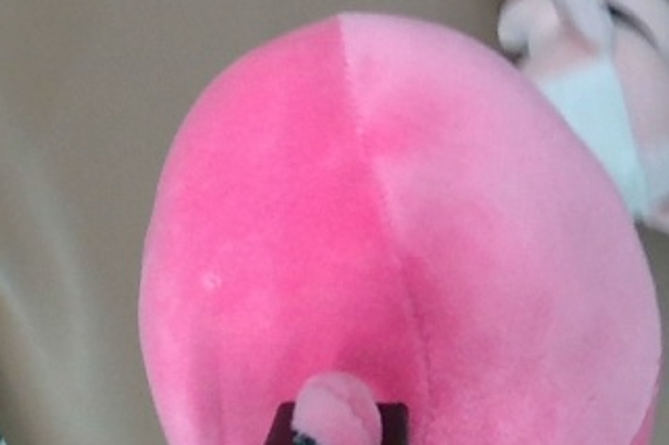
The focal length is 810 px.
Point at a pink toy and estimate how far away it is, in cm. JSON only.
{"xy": [385, 226], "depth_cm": 18.1}
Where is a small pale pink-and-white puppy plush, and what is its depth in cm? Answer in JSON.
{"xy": [605, 42], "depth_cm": 39.0}
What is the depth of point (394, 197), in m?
0.183
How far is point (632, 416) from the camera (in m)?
0.187
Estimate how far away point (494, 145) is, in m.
0.193
